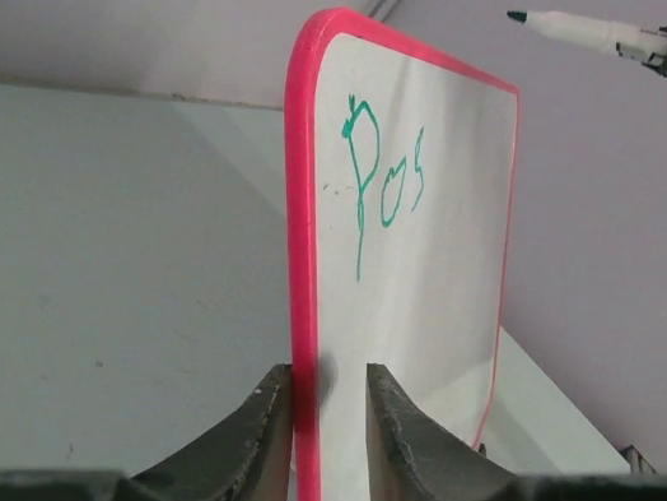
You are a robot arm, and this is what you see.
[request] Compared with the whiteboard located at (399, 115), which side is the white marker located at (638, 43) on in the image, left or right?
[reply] right
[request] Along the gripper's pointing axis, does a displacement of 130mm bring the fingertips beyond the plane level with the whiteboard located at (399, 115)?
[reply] Yes.
